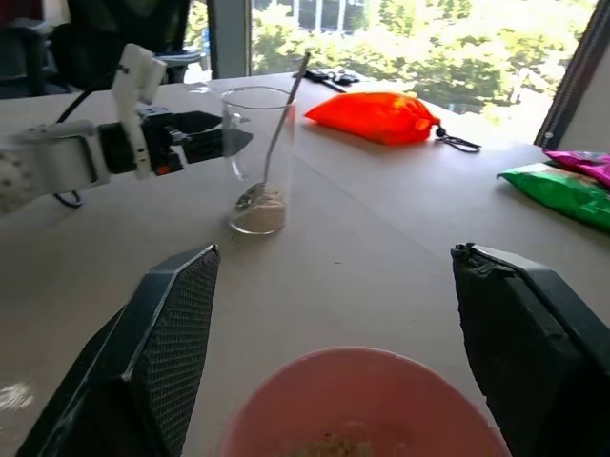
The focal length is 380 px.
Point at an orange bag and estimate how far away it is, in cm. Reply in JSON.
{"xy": [386, 118], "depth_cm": 56.4}
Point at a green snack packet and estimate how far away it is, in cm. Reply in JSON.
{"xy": [568, 192], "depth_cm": 44.3}
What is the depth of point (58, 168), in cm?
30.2
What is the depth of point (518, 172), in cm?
48.1
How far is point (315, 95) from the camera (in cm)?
74.6
